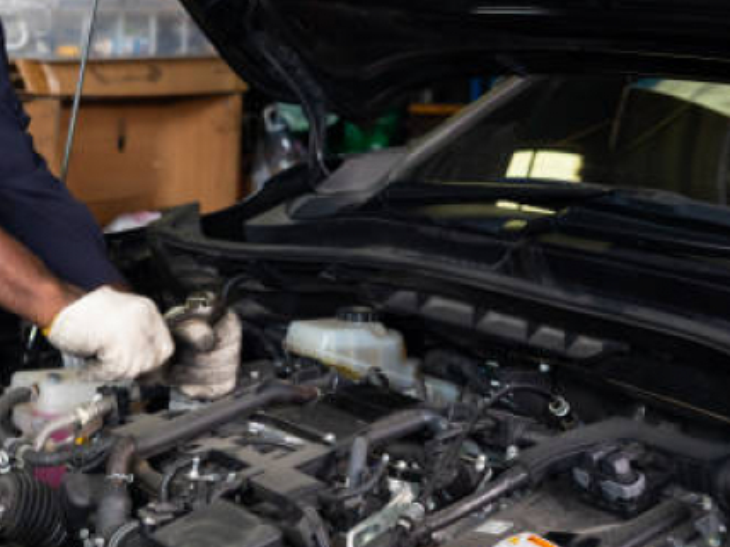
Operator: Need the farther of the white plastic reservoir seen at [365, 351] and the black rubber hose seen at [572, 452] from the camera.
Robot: The white plastic reservoir.
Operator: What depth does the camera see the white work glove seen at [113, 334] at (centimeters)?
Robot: 188.5 centimeters.
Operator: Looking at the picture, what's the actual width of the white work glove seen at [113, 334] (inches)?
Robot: 4.5 inches.
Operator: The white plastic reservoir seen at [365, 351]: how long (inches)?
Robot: 10.7 inches.
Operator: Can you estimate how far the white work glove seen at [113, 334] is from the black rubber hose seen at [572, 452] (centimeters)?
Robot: 60.3 centimeters.
